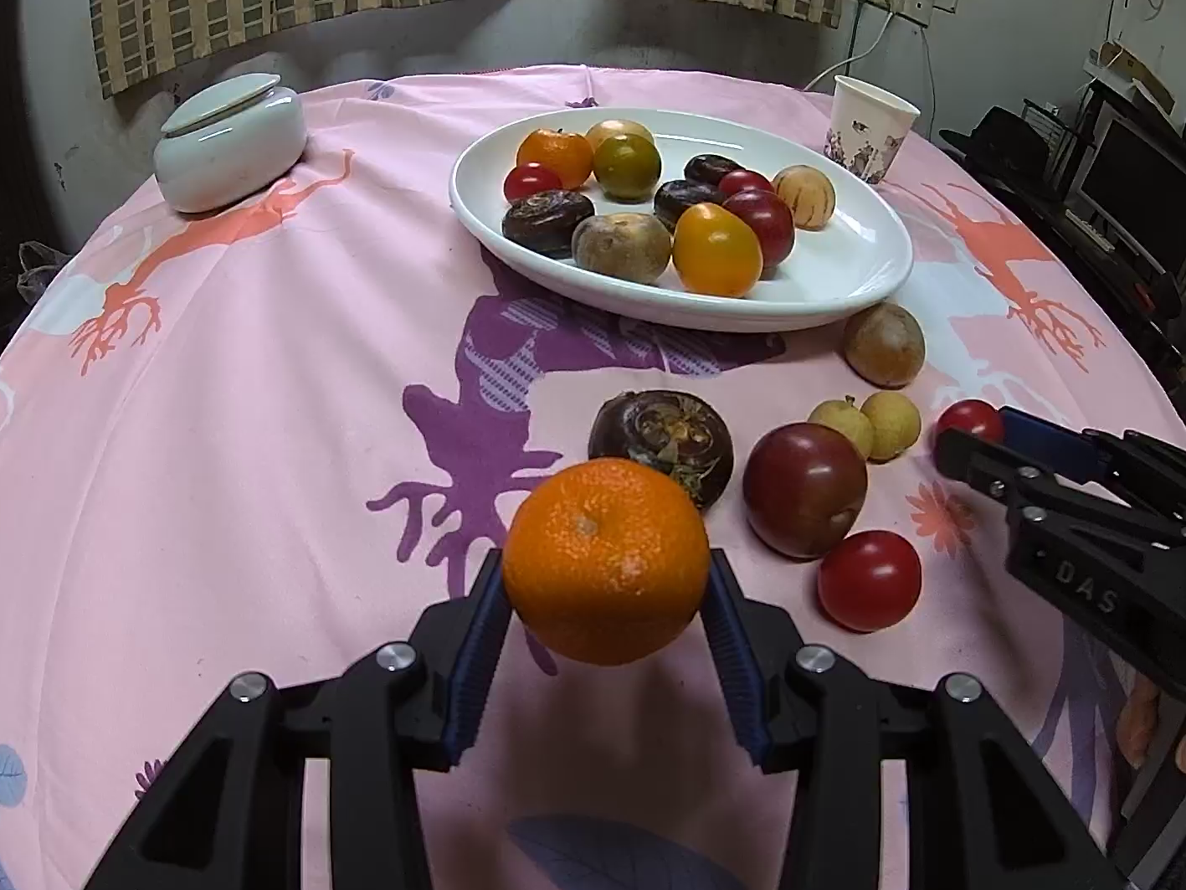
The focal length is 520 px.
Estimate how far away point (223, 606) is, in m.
0.123
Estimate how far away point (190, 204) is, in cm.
27.0
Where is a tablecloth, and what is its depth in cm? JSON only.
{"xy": [269, 442], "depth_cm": 16.3}
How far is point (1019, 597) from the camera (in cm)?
14.3
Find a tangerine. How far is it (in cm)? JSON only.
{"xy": [606, 561], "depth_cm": 9.5}
